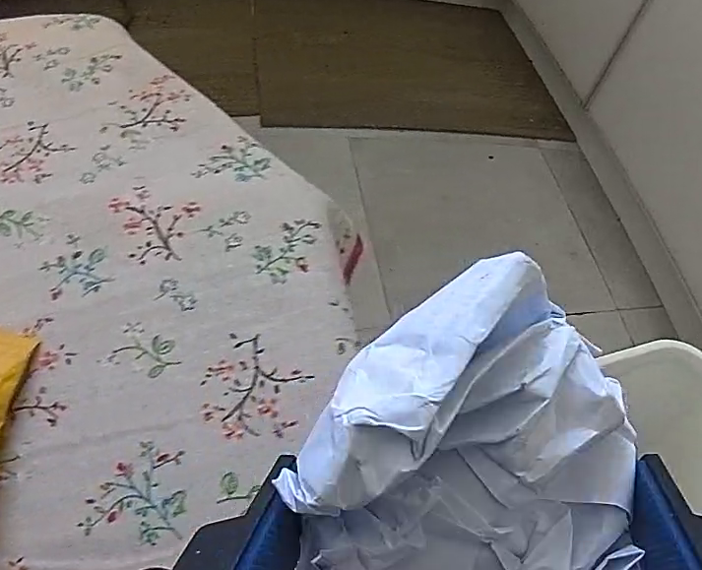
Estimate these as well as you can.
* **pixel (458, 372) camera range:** 9.3cm
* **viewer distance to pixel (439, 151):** 82.0cm
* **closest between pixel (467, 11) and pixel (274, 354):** Pixel (274, 354)
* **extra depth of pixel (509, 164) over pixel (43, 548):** 61.1cm
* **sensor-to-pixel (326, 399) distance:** 28.9cm
